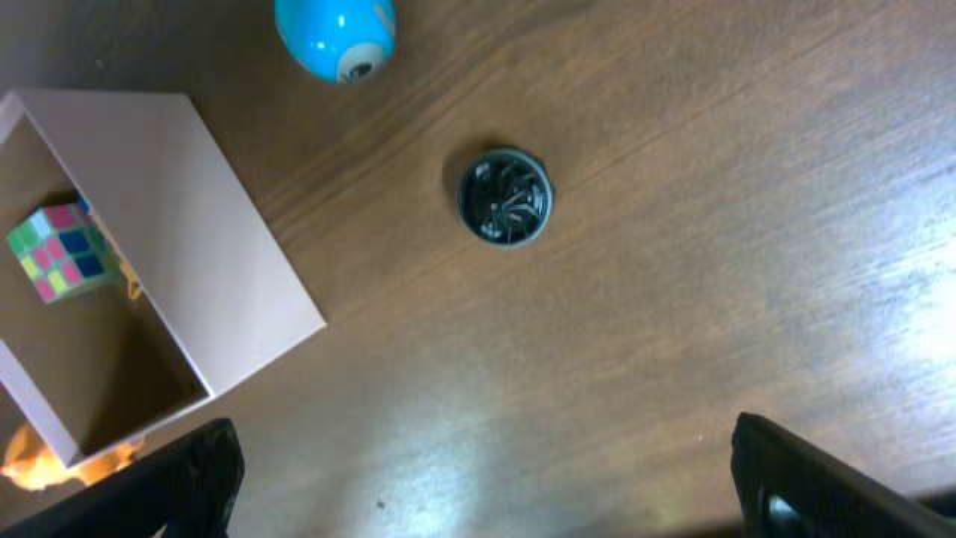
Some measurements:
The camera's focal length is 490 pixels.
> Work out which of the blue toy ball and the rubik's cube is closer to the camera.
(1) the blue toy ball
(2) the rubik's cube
1
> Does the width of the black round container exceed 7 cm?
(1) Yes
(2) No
2
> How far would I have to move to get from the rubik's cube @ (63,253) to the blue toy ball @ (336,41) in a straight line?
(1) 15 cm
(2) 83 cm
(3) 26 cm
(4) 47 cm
3
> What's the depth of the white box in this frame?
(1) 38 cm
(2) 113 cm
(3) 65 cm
1
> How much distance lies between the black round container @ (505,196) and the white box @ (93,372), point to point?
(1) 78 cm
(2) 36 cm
2
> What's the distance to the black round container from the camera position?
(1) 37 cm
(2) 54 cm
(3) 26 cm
3
